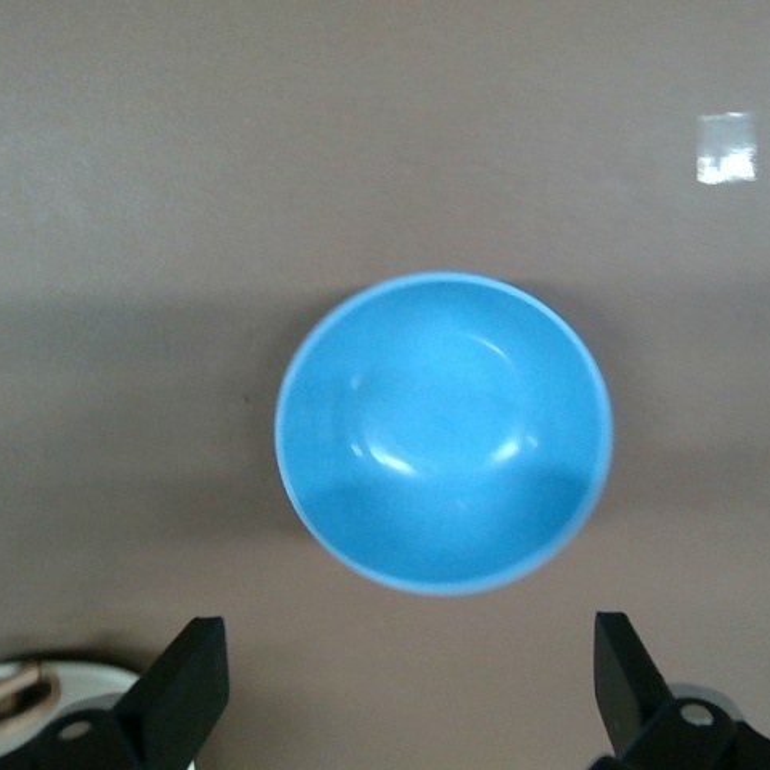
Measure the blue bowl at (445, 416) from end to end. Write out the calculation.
True size ≈ 13.4 cm
Opposite edges: (275, 433), (610, 433)
Size in the image = 610 − 275 = 335 px
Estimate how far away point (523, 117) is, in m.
0.275
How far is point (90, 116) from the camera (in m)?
0.266
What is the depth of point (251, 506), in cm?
31.0
